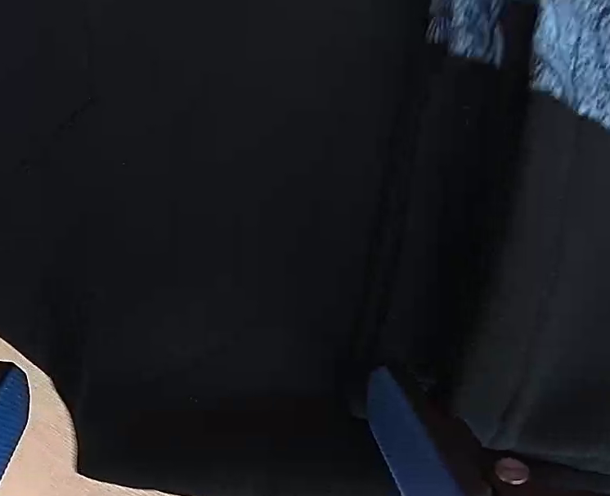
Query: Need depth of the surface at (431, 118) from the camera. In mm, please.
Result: 136 millimetres
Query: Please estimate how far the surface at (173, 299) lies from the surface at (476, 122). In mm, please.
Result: 101 millimetres
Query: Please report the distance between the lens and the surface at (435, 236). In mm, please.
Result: 131 millimetres
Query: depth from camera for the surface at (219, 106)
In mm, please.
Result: 155 millimetres
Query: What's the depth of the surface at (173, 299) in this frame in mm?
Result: 147 millimetres
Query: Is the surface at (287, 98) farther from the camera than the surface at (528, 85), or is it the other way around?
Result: The surface at (287, 98)
